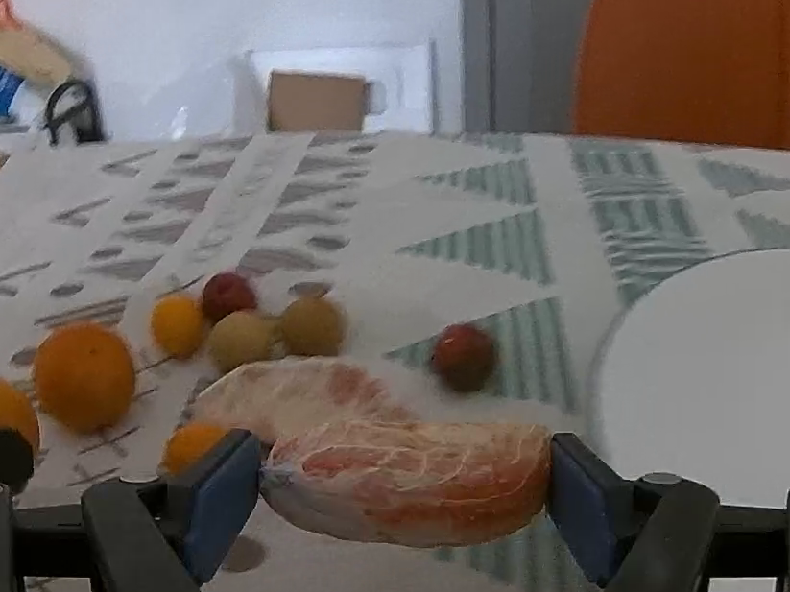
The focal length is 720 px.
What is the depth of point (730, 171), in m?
0.426
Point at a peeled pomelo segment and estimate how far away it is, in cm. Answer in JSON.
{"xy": [423, 485], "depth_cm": 11.7}
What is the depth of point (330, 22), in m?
1.632
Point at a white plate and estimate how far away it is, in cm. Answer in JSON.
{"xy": [765, 373], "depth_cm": 24.1}
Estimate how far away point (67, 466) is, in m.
0.234
